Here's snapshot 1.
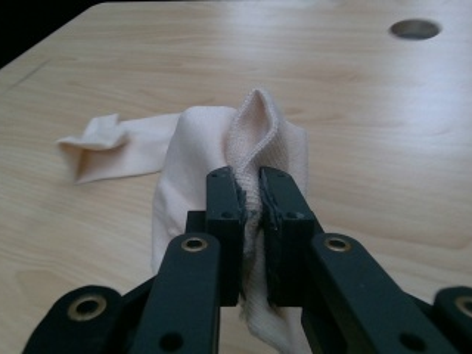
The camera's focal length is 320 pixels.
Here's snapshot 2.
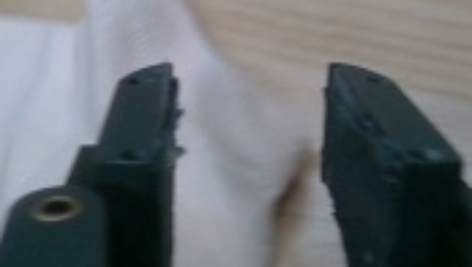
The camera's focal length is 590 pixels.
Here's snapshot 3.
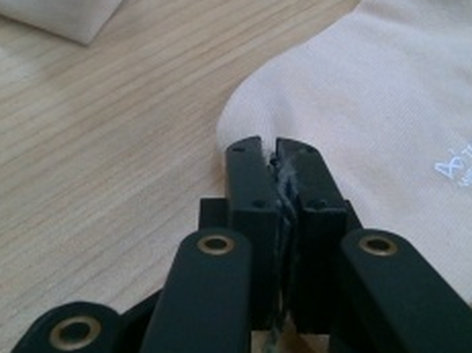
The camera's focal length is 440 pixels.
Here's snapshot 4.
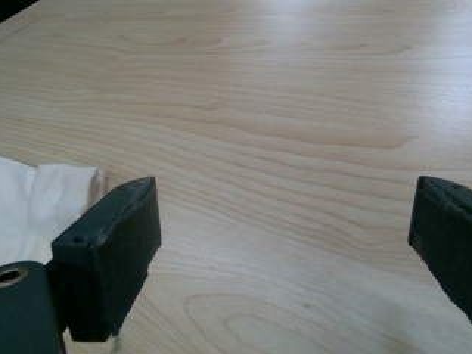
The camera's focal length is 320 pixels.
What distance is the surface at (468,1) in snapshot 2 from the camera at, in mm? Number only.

141

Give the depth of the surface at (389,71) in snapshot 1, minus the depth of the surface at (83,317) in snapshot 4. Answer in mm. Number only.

242

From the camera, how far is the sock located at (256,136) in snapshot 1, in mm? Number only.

117

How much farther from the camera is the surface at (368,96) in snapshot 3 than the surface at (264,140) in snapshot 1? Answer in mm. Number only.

26

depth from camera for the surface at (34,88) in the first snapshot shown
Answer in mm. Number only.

421

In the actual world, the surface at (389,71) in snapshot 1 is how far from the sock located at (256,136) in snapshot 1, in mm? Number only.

253

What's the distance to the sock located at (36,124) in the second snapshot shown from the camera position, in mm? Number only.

167

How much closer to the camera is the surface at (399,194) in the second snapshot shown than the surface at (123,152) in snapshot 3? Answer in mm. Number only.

49

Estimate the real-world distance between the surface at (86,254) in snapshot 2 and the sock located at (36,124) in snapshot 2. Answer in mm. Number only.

113

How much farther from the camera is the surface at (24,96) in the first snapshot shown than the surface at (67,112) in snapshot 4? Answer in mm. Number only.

119

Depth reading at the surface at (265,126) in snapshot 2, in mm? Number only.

144

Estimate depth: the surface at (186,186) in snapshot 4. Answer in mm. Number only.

196

